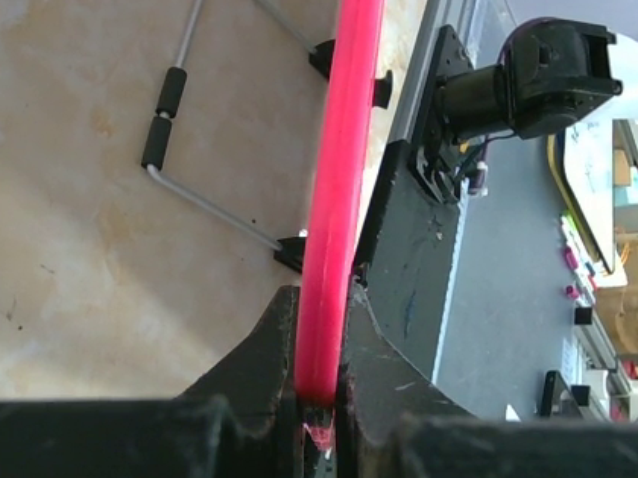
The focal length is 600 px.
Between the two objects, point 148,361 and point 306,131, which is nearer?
point 148,361

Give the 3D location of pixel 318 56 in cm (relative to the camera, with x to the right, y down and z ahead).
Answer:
(-0.1, -12.9, 41.7)

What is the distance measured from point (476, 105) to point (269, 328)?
18.55 inches

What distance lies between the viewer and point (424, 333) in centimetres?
50.1

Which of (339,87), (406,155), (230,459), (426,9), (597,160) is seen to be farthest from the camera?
(597,160)

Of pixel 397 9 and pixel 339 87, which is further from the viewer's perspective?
pixel 397 9

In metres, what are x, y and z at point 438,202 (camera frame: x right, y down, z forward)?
(0.109, -0.034, 0.546)

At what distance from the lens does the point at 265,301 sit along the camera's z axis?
352 mm

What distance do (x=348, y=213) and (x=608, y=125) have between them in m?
1.226

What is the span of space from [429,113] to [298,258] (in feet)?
0.791

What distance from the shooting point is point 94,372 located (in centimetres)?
25.7

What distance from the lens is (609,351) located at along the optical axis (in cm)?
93.5

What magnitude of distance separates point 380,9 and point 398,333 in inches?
15.54

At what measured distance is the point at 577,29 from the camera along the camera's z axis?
1.571ft

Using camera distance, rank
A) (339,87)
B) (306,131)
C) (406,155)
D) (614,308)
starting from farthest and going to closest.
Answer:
(614,308) > (406,155) > (306,131) > (339,87)

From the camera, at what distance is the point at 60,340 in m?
0.245

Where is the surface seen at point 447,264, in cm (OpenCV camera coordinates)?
(11.9, 2.4, 55.3)

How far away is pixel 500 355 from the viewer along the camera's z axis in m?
0.638

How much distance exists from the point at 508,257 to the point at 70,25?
55.5 centimetres

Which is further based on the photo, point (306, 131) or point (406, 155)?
point (406, 155)

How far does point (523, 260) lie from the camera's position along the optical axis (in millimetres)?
736

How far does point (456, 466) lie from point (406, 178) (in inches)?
19.04

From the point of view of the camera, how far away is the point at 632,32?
32.78 inches
